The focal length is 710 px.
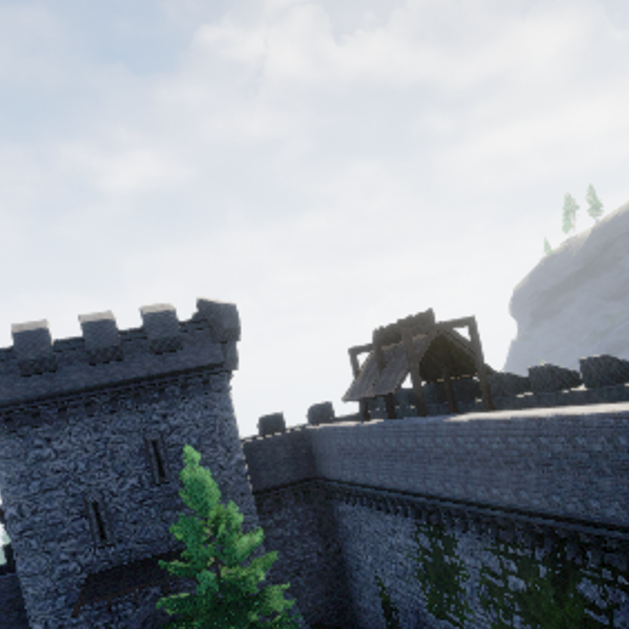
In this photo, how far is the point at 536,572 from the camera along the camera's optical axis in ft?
62.3

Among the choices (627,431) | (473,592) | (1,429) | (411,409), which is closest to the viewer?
(627,431)

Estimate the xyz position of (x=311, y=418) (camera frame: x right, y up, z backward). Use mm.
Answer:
(25, -6363, -42598)

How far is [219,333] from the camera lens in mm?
34051

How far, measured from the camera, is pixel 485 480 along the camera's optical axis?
65.8 feet

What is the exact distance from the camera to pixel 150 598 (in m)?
32.1

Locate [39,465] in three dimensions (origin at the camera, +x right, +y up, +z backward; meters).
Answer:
(-11.23, -6.56, -31.95)

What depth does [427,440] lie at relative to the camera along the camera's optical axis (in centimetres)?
2345

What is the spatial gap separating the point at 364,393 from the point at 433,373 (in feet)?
13.0

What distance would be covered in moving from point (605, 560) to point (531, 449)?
10.8 ft

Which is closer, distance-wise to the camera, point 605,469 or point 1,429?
point 605,469

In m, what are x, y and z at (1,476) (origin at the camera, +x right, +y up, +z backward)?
(-12.56, -6.90, -31.58)

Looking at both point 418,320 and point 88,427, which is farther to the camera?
point 88,427

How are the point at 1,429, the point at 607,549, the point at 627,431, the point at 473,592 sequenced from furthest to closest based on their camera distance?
the point at 1,429 → the point at 473,592 → the point at 607,549 → the point at 627,431

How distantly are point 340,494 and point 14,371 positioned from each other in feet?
49.6

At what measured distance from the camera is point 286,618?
25565mm

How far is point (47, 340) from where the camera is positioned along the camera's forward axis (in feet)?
105

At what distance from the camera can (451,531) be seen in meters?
23.9

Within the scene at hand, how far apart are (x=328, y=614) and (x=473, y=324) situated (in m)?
19.3

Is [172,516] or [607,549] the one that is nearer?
[607,549]

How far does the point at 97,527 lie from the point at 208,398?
7.23 m

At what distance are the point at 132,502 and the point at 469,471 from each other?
17.5 meters

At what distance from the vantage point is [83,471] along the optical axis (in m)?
32.3
